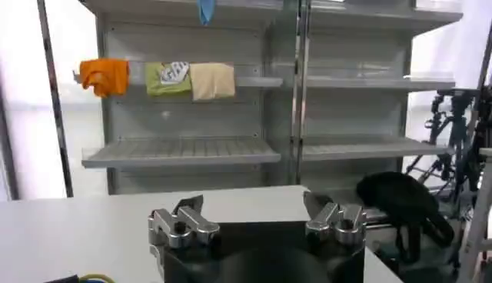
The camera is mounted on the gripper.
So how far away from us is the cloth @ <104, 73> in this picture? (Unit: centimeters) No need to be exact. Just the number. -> 102
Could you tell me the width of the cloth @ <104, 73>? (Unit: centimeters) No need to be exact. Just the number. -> 18
